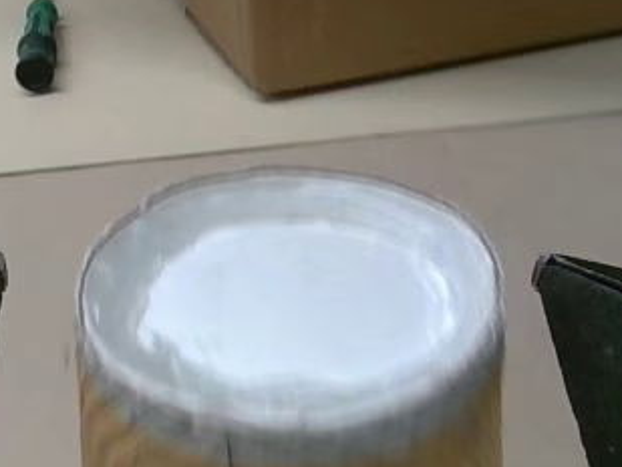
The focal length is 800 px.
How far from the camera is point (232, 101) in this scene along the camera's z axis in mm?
341

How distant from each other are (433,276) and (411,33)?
10.85 inches

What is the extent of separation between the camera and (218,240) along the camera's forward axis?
0.322 feet

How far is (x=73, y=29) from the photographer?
1.398 feet

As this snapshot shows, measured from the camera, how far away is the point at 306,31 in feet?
1.064

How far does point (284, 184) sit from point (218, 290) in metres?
0.023

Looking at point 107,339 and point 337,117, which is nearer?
point 107,339

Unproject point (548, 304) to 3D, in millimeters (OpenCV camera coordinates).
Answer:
(30, 9, 105)

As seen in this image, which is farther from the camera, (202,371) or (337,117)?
(337,117)

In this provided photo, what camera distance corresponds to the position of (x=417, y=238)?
10.1 centimetres

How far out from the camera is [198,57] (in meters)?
0.385

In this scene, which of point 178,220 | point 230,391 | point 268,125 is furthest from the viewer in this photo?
point 268,125

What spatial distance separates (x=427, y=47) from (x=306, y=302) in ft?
0.923

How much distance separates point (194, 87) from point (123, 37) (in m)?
0.081

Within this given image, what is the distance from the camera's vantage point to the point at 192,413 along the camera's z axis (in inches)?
2.94

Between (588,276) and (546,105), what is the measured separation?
250 millimetres

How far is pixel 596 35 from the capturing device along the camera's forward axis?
38.3 cm

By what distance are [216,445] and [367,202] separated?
0.035 meters

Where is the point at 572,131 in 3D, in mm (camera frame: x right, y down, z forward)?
(97, -38, 313)

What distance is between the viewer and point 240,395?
0.076m

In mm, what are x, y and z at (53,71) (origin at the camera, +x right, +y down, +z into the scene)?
(-120, -76, 360)

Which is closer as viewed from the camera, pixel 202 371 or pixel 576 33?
pixel 202 371

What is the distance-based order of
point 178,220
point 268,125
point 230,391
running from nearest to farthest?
point 230,391, point 178,220, point 268,125
